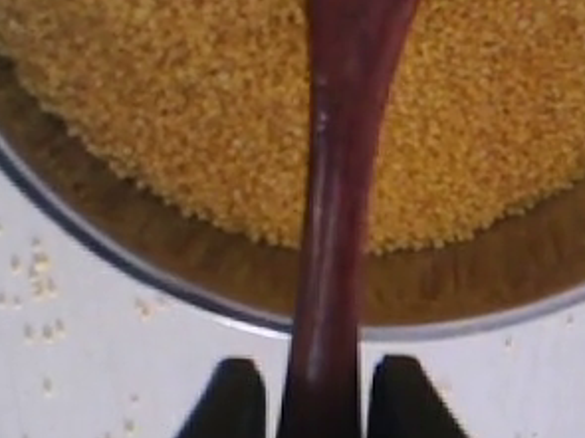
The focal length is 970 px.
Question: Camera-to-wooden spoon located at (338,94) range? Report lengths in centimetres.
Answer: roughly 10.6 cm

Question: how far away is the wooden spoon located at (338,94) from the point at (286,62)
Report lengths in centimetres.
Answer: roughly 4.2 cm

Question: I need the actual distance from the point at (413,137) to the point at (290,211), not the on-screen one. Report lengths in centimetres.
Answer: roughly 2.3 cm

Question: Please compute the straight-line distance between the point at (38,312) and the point at (22,401). Report lengths in centimetres.
Answer: roughly 2.1 cm

Question: How far apart are the point at (578,98) and the point at (538,175) in real space, point to point? Report lengths in centimetres.
Answer: roughly 1.4 cm

Question: What's the range from the camera to the point at (538,175)? Report lengths in centimetres.
Answer: roughly 16.2 cm

Question: Depth reading at the point at (22,401)? Report lengths in centimetres.
Answer: roughly 20.9 cm

